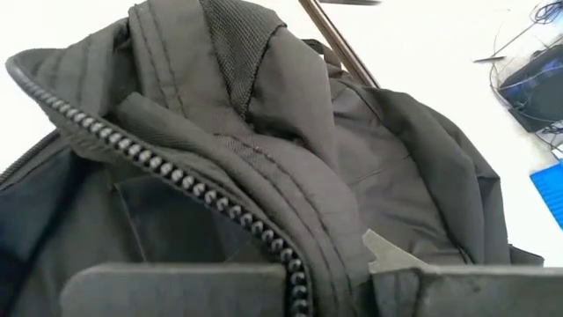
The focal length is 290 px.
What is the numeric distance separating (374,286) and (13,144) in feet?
0.989

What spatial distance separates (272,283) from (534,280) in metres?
0.032

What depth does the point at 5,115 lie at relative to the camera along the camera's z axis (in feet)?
0.790

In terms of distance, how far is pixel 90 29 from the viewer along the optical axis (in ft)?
1.033

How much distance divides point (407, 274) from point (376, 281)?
0.034 ft

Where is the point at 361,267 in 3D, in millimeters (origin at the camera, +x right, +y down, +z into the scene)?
(16, 22, 58)

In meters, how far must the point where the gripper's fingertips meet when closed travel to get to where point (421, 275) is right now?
0.074

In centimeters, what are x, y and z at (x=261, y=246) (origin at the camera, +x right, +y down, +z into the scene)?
(-0.5, 2.0, 6.5)

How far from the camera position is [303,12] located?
506mm

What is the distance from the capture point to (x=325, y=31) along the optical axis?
49.7 centimetres

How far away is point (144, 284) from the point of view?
0.033 metres

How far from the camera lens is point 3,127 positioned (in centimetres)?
23.6

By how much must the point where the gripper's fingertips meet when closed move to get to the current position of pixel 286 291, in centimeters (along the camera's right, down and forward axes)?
(-1.0, -0.3, -7.5)

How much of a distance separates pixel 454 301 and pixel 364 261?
0.083 feet

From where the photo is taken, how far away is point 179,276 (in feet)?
0.111

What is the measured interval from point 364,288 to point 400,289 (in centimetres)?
1.4

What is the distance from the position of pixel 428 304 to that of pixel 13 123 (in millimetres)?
324

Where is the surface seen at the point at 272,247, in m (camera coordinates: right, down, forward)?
(-0.002, 0.020, 0.064)

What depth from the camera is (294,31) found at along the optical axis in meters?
0.467

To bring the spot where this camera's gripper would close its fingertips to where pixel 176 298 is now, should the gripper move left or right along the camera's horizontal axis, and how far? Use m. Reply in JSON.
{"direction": "left", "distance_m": 0.023}

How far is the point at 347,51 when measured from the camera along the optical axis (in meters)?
0.483
